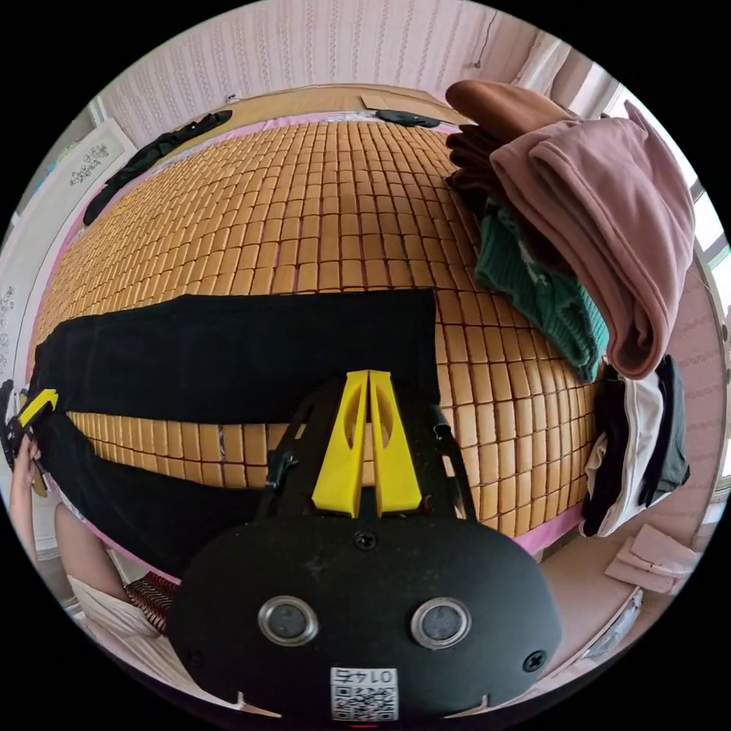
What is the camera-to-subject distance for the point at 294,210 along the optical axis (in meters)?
0.211

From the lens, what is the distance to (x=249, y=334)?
162 millimetres

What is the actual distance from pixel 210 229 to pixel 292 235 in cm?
12.5

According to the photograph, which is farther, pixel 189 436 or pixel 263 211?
pixel 263 211

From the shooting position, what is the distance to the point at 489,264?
0.177 metres

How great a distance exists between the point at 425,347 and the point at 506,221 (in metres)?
0.158

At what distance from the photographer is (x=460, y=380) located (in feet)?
0.577

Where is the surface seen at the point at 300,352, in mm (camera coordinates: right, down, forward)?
(-50, -10, 162)

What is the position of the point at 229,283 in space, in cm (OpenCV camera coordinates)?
(-13.9, -8.5, 18.5)

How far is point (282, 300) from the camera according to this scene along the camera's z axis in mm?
172

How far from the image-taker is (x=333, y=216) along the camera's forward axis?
211 millimetres

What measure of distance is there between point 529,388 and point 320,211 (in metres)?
0.303

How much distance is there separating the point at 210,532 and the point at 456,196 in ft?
1.595

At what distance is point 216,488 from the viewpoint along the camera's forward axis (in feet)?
0.452

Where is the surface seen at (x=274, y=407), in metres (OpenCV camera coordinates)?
(-0.071, 0.033, 0.156)

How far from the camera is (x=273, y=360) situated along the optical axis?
0.159m

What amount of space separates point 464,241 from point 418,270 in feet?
0.280

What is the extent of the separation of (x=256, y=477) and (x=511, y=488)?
231 millimetres

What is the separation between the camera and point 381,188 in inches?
8.97
